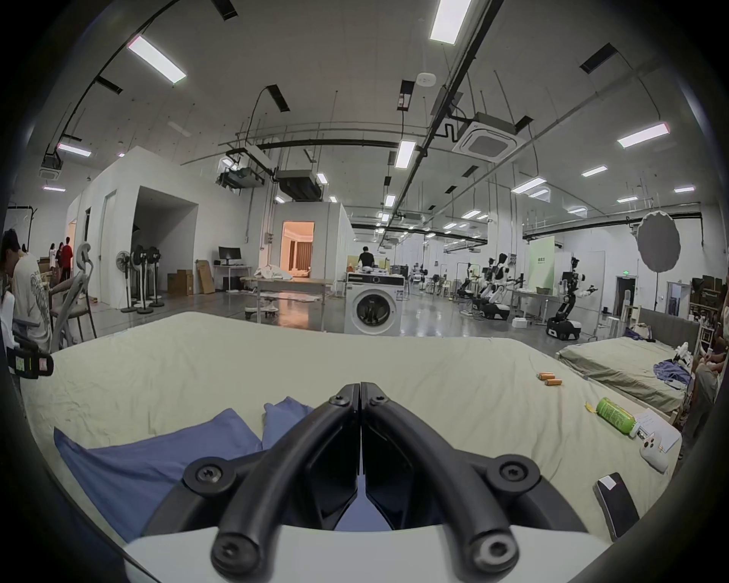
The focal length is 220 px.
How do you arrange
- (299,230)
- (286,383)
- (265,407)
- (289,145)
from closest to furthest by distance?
(265,407) < (286,383) < (289,145) < (299,230)

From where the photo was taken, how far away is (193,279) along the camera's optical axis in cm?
434.9

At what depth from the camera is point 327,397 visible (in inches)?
19.60

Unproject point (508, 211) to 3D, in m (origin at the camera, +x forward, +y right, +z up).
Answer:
(6.030, 4.954, 2.754)

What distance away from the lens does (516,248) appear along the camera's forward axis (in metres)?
6.07

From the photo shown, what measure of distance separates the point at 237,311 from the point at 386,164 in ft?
24.93

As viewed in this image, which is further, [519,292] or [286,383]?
[519,292]

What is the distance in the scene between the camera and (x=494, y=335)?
10.506 feet

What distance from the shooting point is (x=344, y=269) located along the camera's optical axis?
7.95 m

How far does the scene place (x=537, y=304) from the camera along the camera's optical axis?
4633 mm

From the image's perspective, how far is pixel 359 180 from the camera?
28.063 ft

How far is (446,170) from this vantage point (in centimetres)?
735.9

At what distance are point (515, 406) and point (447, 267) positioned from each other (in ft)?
27.09

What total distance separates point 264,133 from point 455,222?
7.75 metres

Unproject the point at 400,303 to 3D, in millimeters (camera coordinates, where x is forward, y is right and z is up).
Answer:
(2218, 375, -123)

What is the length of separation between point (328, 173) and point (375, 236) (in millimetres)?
3531

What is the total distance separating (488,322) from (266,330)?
14.958 feet

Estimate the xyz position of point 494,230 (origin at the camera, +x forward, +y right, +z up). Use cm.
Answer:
(633.7, 444.2, 208.7)

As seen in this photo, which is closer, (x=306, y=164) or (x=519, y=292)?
(x=519, y=292)

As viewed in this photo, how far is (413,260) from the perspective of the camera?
8.20 m

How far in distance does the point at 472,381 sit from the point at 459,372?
72 mm

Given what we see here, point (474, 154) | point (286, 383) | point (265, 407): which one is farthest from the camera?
point (474, 154)

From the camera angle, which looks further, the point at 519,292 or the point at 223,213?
the point at 223,213
